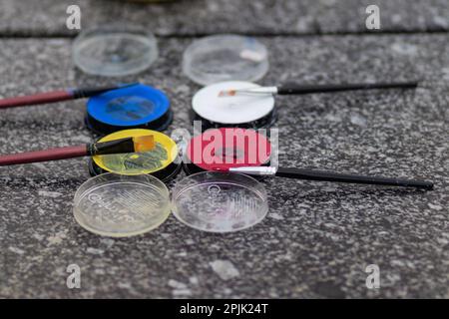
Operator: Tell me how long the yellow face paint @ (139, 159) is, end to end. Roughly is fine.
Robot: 2 inches.
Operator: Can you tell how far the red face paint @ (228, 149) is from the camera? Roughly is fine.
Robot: 28 inches.
